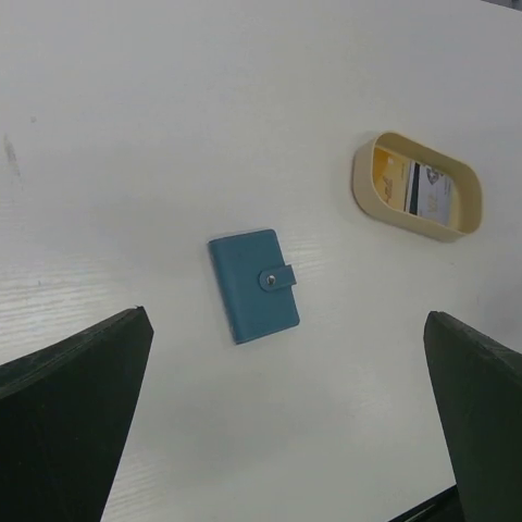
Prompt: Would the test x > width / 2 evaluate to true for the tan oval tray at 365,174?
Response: yes

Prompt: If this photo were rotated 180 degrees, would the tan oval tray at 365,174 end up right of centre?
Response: no

